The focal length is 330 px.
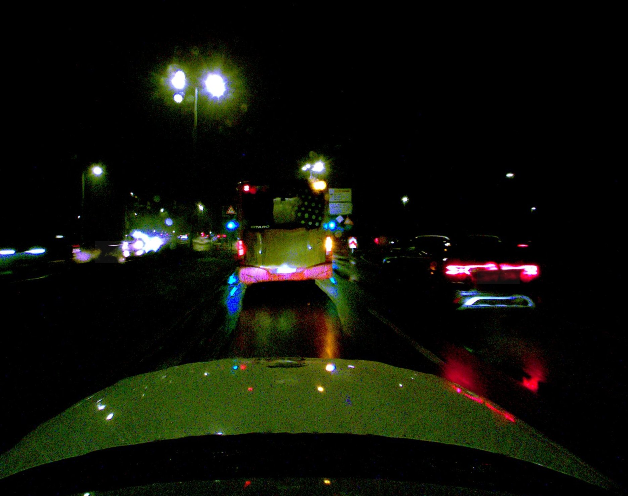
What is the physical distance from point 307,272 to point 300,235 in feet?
3.02

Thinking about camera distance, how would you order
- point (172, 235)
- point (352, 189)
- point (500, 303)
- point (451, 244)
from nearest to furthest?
1. point (500, 303)
2. point (451, 244)
3. point (172, 235)
4. point (352, 189)

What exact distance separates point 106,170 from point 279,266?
50017mm

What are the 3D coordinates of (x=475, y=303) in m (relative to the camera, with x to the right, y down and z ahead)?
(2.60, 0.88, 5.70)

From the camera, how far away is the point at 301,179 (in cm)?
827

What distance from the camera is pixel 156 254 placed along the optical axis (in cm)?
1083

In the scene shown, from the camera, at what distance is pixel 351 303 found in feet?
24.7

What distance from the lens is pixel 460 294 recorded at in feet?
18.8

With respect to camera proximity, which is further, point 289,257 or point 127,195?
point 127,195

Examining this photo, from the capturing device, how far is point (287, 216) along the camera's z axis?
26.9 feet

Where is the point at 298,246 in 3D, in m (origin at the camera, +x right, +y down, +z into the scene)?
(-0.40, -0.04, 8.25)

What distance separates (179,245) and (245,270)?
7127 mm

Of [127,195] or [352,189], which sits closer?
[352,189]

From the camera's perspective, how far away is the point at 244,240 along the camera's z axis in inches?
316

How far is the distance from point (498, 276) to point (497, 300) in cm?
40

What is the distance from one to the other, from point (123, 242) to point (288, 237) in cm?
3349

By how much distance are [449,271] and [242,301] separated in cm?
444

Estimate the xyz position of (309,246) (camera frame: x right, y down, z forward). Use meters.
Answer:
(-0.14, -0.04, 8.30)

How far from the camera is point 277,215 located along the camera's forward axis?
8.16 metres

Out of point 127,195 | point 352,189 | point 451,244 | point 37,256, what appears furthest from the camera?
point 127,195

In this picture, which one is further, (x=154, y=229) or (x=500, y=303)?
(x=154, y=229)

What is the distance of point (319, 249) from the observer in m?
8.36

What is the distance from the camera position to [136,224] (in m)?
7.83
